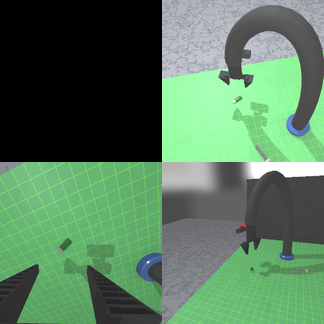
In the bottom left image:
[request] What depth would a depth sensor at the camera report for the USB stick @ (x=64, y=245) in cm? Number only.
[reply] 20.0
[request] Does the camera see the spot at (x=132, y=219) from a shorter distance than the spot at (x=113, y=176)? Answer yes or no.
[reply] No.
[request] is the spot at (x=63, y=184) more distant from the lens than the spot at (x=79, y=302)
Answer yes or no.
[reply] No.
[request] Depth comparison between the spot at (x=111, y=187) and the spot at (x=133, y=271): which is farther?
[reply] spot at (x=133, y=271)
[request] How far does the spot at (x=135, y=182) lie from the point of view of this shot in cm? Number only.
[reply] 18.7
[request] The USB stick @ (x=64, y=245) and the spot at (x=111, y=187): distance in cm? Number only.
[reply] 16.8
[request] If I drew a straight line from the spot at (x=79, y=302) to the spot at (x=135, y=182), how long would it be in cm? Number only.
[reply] 38.3
